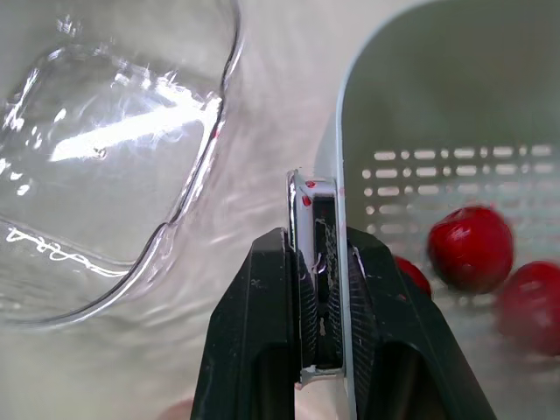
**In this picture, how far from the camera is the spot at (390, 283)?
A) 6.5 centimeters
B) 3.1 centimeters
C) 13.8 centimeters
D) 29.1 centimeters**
A

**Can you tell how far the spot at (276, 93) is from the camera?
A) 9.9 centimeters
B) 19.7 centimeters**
B

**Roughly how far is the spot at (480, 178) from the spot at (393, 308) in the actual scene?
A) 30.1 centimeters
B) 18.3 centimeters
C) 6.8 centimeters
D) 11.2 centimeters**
D

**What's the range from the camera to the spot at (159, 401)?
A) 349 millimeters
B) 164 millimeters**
B

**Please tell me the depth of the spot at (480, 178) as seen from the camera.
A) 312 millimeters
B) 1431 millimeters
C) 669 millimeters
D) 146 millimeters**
D

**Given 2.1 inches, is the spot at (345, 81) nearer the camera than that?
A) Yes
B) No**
B

